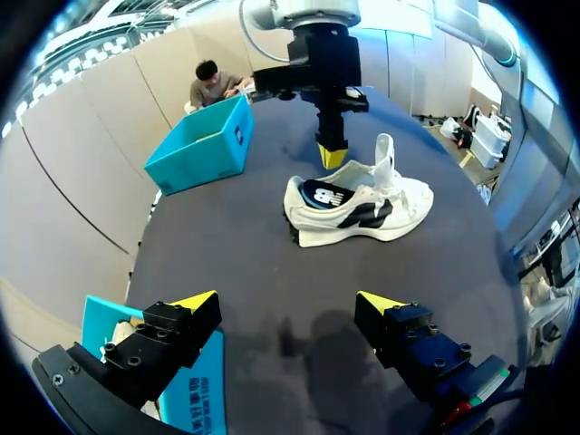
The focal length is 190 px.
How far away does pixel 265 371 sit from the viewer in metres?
0.230

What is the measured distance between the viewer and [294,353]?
0.241 metres

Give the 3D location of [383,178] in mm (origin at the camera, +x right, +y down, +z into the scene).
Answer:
(135, -61, 242)

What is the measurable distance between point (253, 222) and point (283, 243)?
89mm

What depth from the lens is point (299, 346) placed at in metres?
0.247

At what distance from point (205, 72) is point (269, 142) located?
1454 millimetres

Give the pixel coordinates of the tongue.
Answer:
[384,159]

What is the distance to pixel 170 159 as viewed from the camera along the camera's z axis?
0.444 meters

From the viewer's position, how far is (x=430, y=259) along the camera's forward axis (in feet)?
0.891

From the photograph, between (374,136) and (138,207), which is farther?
(138,207)

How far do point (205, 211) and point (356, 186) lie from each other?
1.202 feet

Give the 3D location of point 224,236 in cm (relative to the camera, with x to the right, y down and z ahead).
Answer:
(-14.0, 3.0, 40.3)

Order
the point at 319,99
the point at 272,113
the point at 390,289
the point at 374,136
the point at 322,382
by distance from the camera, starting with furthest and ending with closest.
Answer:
the point at 272,113, the point at 374,136, the point at 390,289, the point at 322,382, the point at 319,99

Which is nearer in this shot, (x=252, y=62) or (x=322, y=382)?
(x=322, y=382)

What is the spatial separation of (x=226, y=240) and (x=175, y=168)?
0.943ft

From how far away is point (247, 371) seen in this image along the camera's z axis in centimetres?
23.3

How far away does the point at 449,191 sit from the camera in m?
0.338

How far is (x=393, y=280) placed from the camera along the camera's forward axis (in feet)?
0.893
